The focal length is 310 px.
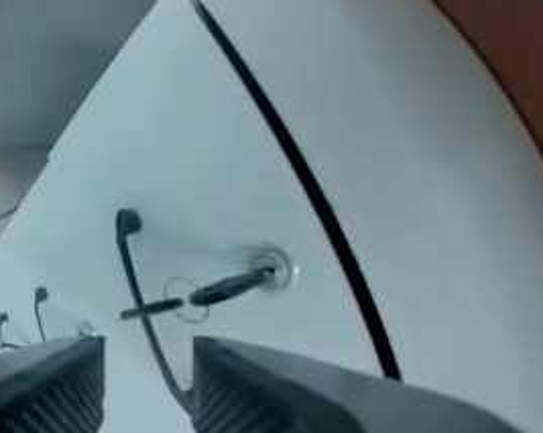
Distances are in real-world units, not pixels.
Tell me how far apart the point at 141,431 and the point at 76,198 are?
17.5cm

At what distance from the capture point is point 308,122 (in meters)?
0.132

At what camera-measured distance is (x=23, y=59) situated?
364 millimetres

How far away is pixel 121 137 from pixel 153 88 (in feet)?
0.123

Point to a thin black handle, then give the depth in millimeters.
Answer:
(141,287), 163 millimeters

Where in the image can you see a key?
[228, 283]

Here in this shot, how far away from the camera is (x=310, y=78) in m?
0.129

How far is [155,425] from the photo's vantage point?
0.560ft

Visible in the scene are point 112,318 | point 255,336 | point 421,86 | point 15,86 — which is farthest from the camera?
point 15,86

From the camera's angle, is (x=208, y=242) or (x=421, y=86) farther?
(x=208, y=242)

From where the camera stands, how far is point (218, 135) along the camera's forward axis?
0.443 feet

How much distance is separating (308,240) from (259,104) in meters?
0.068

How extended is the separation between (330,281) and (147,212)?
3.86 inches

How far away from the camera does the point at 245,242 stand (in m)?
0.134

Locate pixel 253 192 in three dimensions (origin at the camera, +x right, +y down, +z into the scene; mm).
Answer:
(-7, -10, 131)

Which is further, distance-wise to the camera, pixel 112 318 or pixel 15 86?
pixel 15 86

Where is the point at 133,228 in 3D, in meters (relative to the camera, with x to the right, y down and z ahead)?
(-0.074, 0.008, 0.156)

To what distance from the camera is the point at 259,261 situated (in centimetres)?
12.9

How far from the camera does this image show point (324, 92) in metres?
0.127
